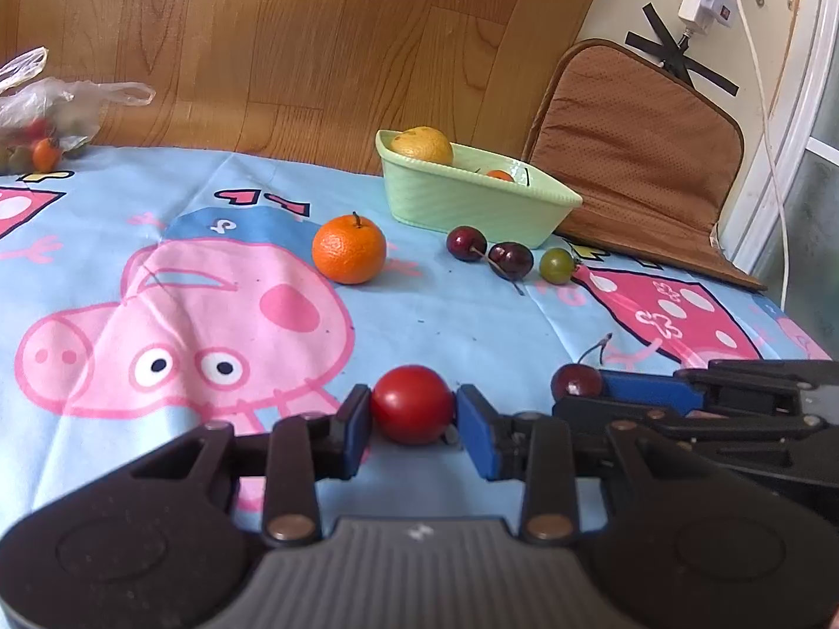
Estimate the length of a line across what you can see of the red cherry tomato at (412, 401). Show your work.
Physical size: about 2.8 cm
Endpoints: (412, 365), (412, 444)
Size in pixels = 444 - 365 = 79 px
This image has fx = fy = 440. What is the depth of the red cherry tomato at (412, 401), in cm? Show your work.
Distance from the camera = focal length * physical size / size in pixels = 440 * 2.8 / 79 = 15.6 cm
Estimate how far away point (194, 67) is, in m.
0.396
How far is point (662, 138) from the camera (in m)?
0.504
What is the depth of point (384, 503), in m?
0.134
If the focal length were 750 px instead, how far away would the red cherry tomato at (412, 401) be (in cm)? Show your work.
Distance from the camera = focal length * physical size / size in pixels = 750 * 2.8 / 79 = 26.6 cm
